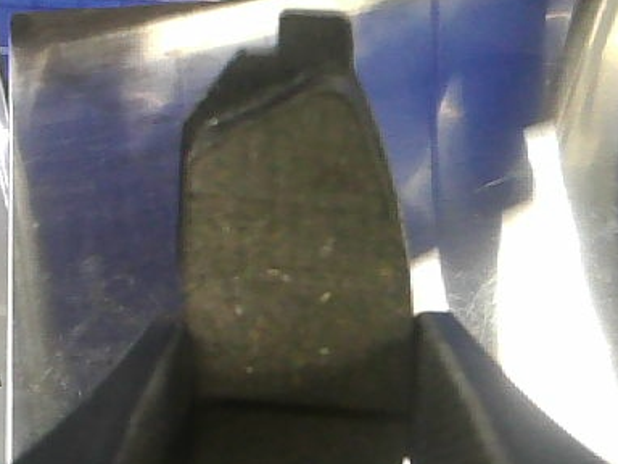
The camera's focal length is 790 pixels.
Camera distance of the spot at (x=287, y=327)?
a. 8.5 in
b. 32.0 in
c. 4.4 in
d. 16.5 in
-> c.
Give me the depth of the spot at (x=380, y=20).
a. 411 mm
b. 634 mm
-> b.
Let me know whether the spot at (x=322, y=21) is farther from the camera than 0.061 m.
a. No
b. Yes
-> b.
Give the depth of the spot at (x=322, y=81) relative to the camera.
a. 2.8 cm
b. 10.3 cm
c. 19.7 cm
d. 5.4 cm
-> b.
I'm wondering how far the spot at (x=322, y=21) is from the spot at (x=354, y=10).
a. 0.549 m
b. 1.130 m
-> a.
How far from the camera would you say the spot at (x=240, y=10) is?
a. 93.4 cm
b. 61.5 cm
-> b.
